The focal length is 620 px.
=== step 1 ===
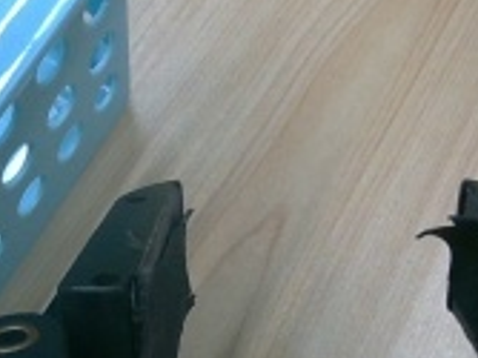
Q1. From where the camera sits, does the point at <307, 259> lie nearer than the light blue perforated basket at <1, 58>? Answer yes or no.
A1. no

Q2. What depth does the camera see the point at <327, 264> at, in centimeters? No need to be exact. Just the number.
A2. 16

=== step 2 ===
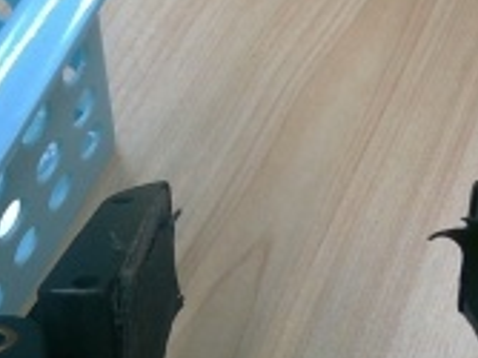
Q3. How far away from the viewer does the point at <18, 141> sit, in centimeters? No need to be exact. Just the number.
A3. 9

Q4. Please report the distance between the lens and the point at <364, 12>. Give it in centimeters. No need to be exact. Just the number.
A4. 21

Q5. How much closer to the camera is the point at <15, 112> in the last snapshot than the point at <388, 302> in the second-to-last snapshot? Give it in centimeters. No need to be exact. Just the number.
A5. 7

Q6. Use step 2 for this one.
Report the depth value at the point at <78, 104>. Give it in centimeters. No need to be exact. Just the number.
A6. 14

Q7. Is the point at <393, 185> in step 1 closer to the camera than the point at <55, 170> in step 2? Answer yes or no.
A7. no

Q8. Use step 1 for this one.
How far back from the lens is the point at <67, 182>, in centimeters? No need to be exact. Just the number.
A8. 16

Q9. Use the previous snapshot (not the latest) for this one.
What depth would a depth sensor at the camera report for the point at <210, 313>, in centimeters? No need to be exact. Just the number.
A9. 15

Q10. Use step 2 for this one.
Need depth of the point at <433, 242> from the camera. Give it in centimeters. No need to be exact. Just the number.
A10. 18

